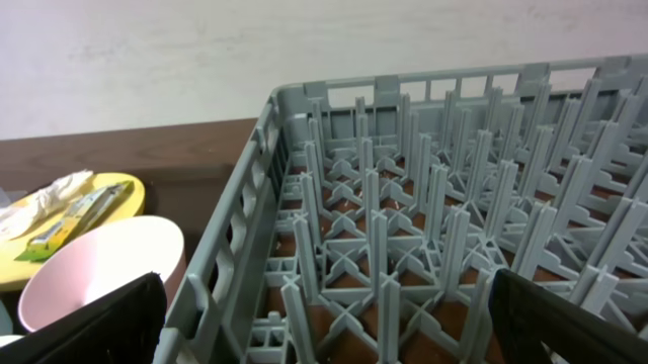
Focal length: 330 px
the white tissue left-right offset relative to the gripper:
left 0.329 metres
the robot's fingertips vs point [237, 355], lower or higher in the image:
higher
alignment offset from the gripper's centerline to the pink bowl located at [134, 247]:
left 0.177 metres, then down 0.113 metres
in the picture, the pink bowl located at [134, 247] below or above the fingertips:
above
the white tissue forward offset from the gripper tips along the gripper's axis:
0.279 metres
